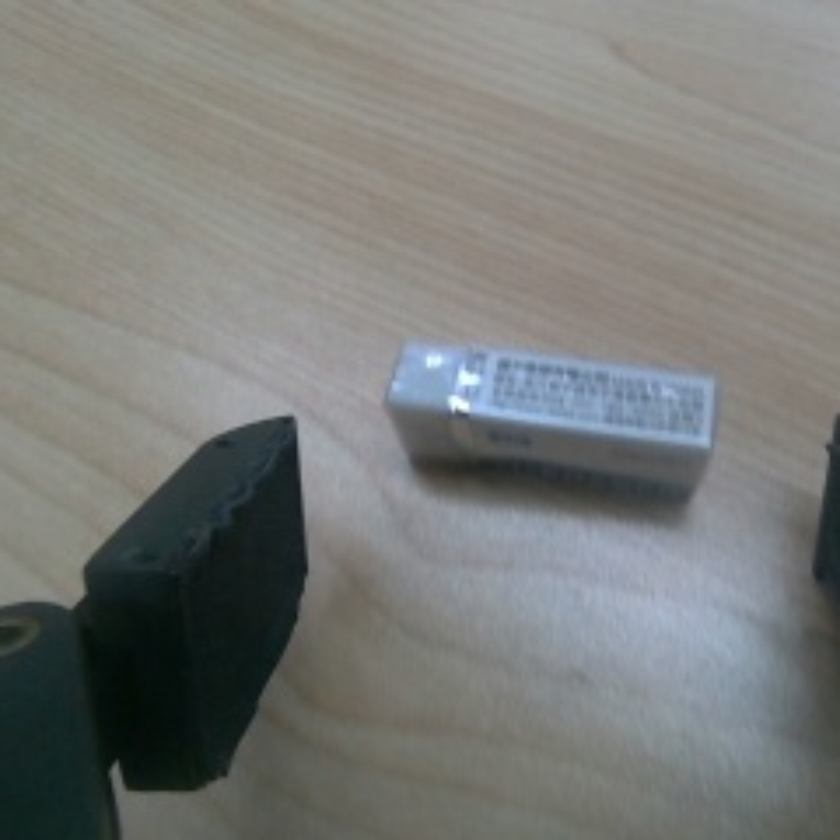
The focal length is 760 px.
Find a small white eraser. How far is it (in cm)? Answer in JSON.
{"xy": [575, 414], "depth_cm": 9.8}
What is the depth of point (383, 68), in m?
0.16
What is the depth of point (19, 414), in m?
0.13
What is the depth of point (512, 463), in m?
0.11
